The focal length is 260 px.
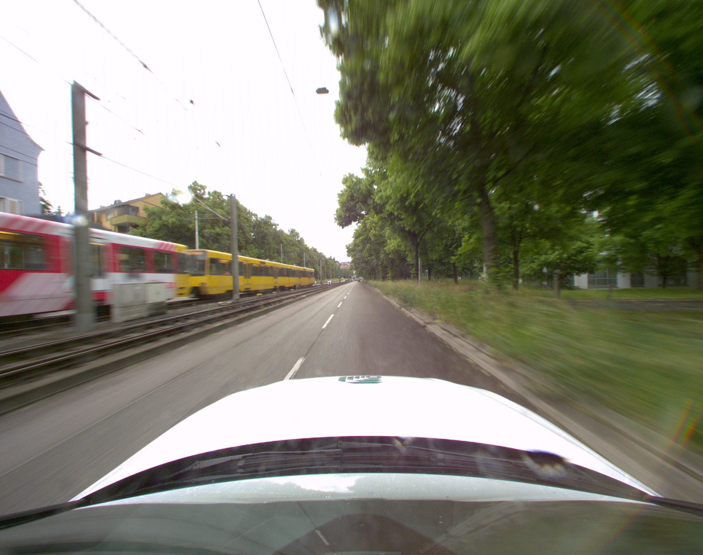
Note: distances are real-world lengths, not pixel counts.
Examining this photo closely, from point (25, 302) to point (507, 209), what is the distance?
21114 mm

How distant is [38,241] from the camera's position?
9.77 m

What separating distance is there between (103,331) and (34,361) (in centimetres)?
297

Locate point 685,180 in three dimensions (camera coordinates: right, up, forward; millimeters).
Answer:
(9433, 2714, 7533)

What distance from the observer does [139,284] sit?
402 inches

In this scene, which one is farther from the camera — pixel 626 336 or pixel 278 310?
pixel 278 310

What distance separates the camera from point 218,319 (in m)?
9.45

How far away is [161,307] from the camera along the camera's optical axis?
11286 mm

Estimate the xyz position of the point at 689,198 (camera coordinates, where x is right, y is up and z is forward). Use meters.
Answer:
(10.27, 2.37, 8.10)

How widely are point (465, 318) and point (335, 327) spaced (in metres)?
3.71

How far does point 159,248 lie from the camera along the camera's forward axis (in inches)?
525

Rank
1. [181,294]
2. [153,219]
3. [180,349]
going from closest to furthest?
[180,349] → [181,294] → [153,219]

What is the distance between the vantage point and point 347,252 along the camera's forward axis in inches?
1943

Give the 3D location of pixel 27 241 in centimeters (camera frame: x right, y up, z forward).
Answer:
(-1232, 126, 985)

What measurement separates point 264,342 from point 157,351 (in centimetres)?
209

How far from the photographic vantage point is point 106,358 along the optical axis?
5038mm

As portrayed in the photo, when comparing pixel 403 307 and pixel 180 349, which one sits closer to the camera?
pixel 180 349

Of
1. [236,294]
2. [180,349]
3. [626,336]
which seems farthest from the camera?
[236,294]

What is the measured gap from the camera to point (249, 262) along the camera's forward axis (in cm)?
2360

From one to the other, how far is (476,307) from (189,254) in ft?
52.3

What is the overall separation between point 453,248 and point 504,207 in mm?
11219

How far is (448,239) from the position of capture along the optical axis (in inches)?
964

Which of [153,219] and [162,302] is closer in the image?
[162,302]
